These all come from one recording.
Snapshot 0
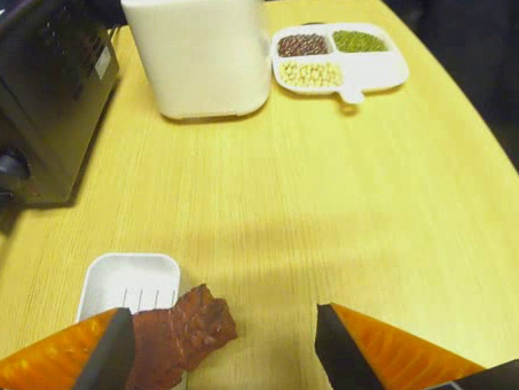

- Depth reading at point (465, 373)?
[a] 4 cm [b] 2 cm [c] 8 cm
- c
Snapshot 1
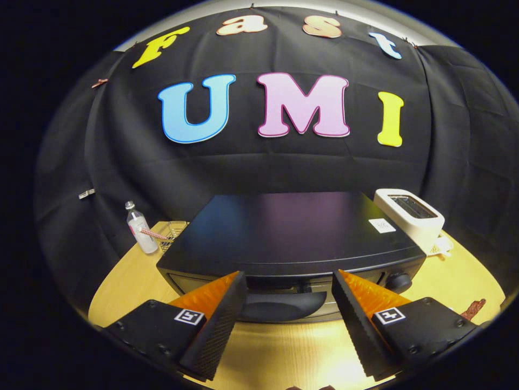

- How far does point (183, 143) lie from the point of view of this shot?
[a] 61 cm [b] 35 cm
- a
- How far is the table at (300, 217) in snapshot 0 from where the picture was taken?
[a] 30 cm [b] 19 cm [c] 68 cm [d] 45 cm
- a
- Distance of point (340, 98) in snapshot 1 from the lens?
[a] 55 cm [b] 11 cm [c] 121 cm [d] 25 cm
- a
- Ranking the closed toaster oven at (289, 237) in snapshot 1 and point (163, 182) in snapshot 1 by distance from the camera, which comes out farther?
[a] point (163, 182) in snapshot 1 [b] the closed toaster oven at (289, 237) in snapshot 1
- a
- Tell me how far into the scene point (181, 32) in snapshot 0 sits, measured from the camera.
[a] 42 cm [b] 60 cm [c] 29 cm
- c
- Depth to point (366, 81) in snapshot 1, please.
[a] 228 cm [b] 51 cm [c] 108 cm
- b
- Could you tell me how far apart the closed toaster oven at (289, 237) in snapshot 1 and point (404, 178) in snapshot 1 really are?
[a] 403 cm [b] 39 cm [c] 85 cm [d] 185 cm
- c
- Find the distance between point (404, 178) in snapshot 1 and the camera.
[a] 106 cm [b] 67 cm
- b
